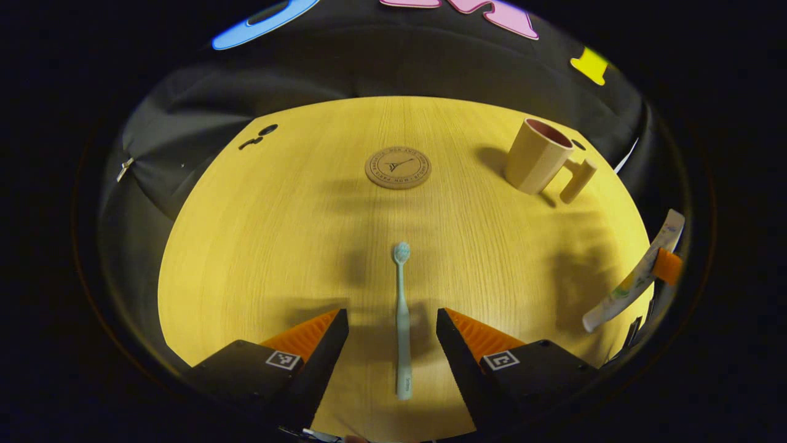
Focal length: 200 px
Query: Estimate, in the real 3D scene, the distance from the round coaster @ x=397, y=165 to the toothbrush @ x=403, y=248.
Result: About 145 millimeters.
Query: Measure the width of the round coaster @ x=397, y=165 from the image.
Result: About 94 millimeters.
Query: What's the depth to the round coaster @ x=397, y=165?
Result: About 273 millimeters.
